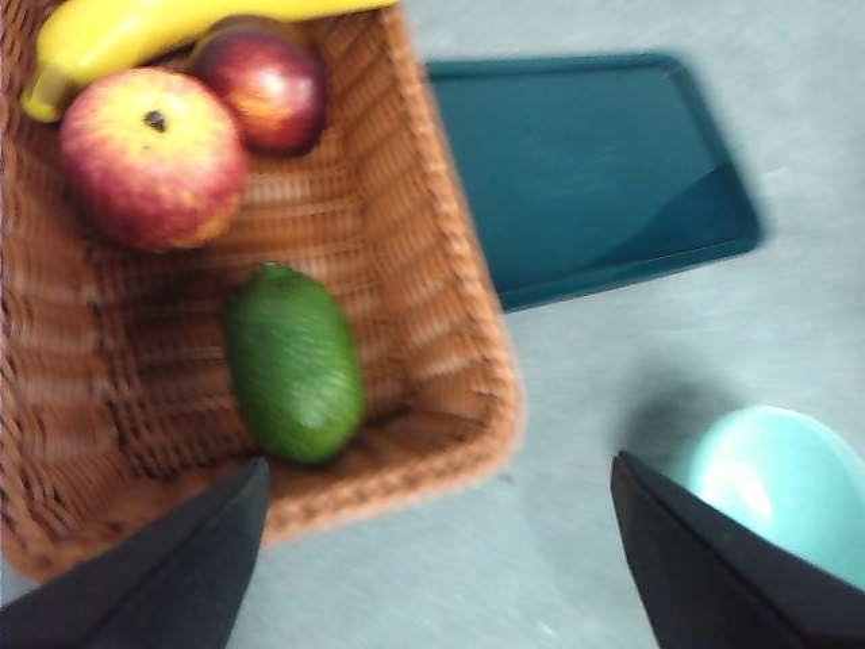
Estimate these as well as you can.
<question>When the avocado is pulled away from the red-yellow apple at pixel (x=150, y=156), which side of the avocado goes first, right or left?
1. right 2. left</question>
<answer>1</answer>
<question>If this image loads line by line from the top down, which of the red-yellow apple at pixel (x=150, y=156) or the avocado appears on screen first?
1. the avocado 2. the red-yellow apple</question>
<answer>2</answer>
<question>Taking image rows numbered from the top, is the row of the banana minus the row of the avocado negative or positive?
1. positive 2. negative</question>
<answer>2</answer>
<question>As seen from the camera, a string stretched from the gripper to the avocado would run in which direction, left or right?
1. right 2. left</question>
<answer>2</answer>
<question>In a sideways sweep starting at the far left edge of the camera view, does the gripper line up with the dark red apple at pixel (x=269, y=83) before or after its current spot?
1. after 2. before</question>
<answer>2</answer>
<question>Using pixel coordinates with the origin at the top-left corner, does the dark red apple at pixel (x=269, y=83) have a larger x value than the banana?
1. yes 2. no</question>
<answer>1</answer>
